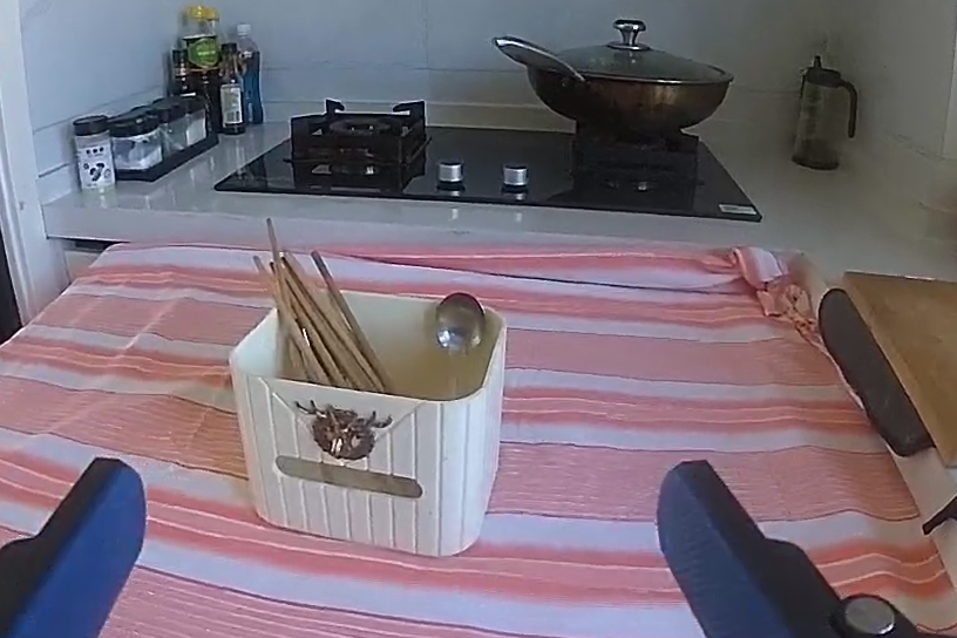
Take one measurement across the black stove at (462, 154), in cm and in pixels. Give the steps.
True span ≈ 70.0 cm
Endpoints: (284, 144), (723, 169)
Apparent span = √((723 - 284)² + (169 - 144)²) = 440 px
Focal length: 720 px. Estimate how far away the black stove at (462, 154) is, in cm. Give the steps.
Depth = focal length × true span / apparent span = 720 × 70.0 / 440 = 114.5 cm
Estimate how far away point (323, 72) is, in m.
1.41
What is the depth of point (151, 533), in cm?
45.5
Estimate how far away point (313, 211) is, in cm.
91.7
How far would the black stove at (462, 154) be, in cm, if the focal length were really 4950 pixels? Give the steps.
Depth = focal length × true span / apparent span = 4950 × 70.0 / 440 = 787.5 cm
